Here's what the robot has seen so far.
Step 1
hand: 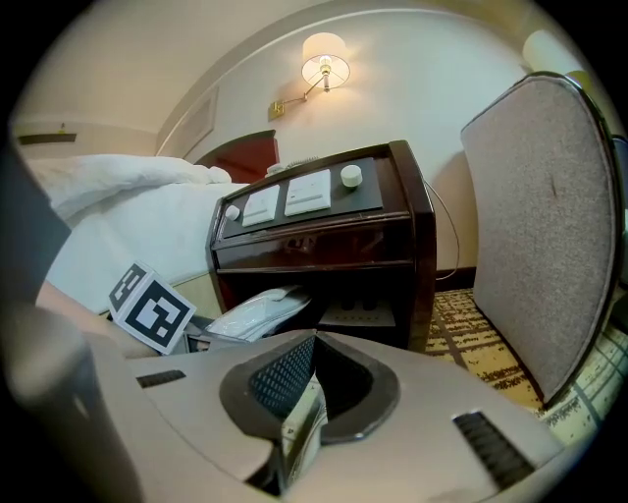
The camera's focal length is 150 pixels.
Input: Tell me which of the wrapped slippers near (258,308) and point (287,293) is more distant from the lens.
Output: point (287,293)
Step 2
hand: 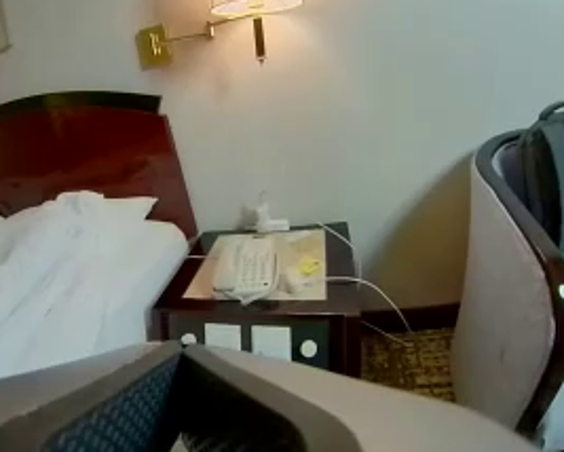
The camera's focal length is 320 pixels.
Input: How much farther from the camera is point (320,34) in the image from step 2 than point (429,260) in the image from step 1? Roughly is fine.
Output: 689 millimeters
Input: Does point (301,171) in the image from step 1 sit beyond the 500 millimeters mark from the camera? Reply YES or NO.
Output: NO
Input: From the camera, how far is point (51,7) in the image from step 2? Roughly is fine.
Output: 820 millimeters
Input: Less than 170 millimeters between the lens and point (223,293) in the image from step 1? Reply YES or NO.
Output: NO
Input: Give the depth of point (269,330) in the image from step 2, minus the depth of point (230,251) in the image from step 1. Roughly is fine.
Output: 411 millimeters
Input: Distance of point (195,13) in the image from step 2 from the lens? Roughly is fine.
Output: 844 millimeters
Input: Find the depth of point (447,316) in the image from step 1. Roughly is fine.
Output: 426 millimeters
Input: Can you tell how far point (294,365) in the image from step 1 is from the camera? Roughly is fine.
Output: 78 millimeters
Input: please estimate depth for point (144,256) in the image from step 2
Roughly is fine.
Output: 902 millimeters
